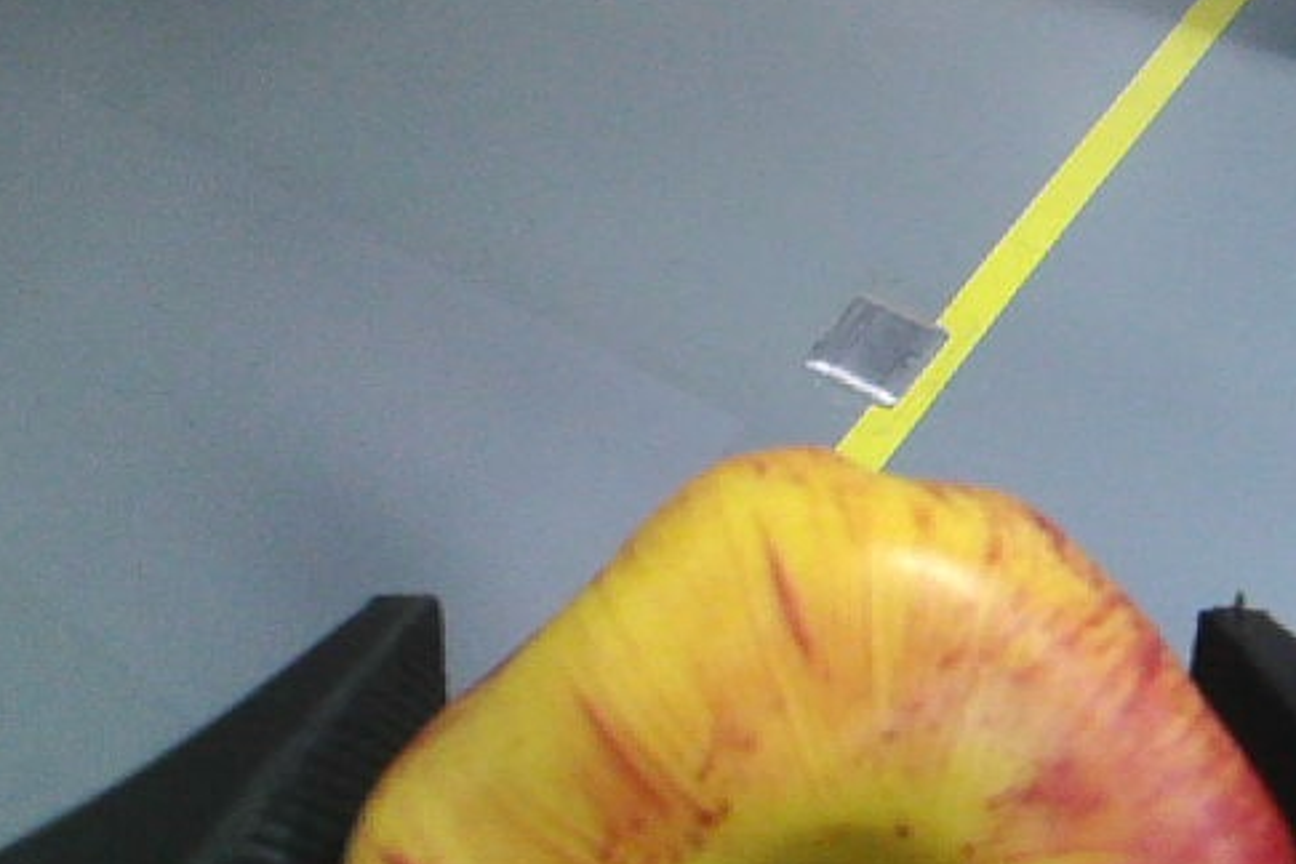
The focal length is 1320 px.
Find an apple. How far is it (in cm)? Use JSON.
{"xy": [849, 772], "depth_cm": 9.4}
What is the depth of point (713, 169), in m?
1.63
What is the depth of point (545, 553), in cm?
131.0
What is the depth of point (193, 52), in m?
1.97
